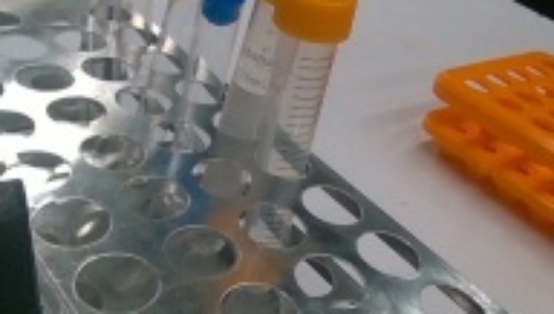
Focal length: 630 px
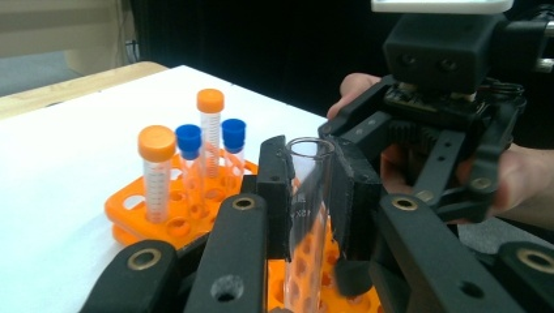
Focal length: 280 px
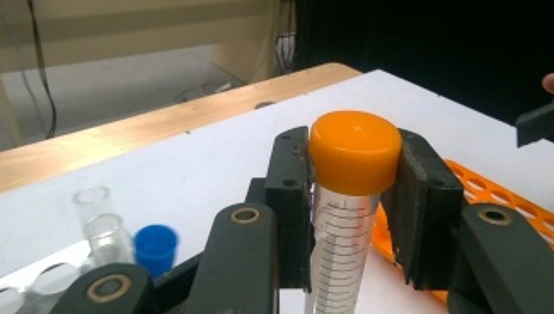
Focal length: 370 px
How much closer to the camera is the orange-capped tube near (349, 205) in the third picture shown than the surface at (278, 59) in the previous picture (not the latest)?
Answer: 108.0 cm
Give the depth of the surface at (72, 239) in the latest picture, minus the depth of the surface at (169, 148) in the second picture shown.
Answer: 14.1 cm
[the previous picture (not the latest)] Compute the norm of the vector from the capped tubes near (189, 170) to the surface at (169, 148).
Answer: 3.9 cm
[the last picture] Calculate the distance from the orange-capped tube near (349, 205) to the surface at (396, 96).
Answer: 52.7 cm
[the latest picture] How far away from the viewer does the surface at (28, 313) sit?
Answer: 17.3 cm
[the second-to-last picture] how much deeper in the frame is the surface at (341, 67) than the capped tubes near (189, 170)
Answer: 85.4 cm
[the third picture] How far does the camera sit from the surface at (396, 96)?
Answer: 58.1 cm
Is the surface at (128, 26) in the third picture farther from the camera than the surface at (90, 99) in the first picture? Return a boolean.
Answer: true
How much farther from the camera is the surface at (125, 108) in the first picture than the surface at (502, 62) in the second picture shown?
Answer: 8.4 cm
